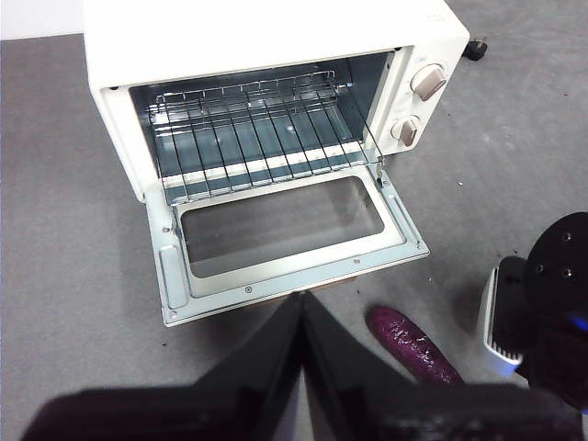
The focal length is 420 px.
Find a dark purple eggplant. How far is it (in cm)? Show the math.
Position in the image: (402, 339)
Edge pixels: (401, 362), (427, 336)
Size in the image = √((427 − 401)² + (362 − 336)²) = 37 px
True size ≈ 3.9 cm
Depth = focal length × true size ÷ size in the image = 420 × 3.9 ÷ 37 = 44.3 cm
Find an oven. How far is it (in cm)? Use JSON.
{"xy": [255, 117], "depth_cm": 56.3}
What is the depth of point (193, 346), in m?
0.44
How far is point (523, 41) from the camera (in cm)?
77.3
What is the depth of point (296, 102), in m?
0.59
